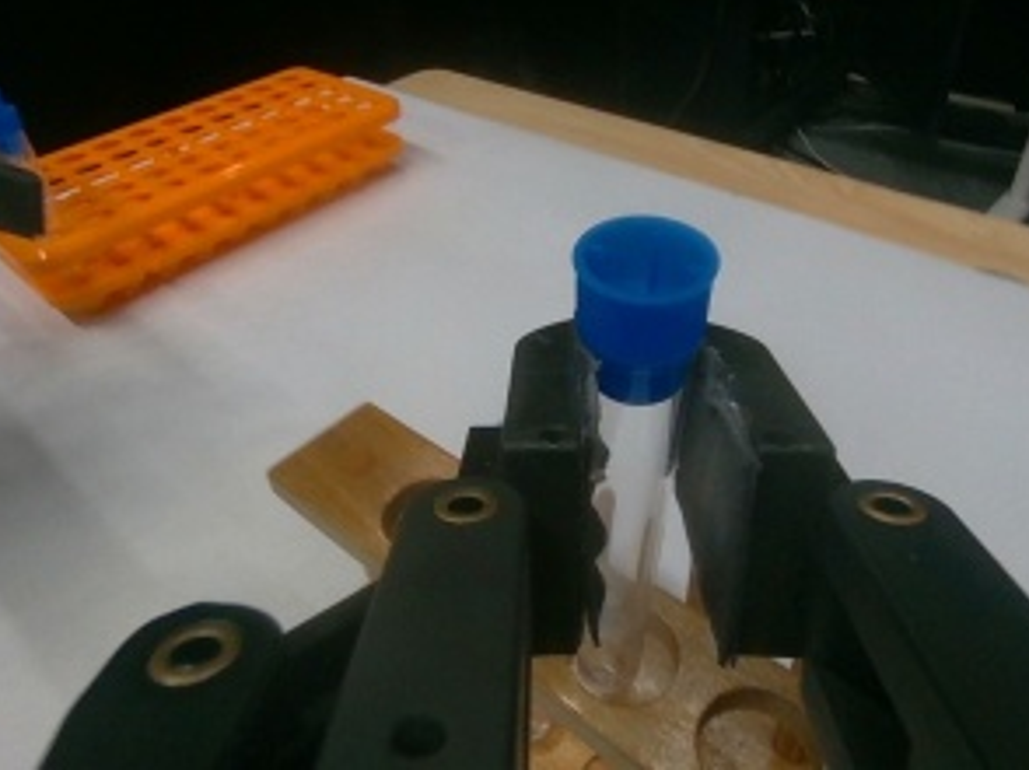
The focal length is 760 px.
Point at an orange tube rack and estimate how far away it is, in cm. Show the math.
Pixel: (187, 183)
Opposite edges: (10, 265), (364, 88)
Apparent span = √((364 − 10)² + (265 − 88)²) = 396 px
Actual span ≈ 24.1 cm
Distance from the camera = focal length × actual span / apparent span = 760 × 24.1 / 396 = 46.3 cm
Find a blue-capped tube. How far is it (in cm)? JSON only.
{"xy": [645, 257], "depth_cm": 7.9}
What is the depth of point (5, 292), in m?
0.438
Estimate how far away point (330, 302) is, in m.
0.410
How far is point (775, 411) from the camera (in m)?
0.077
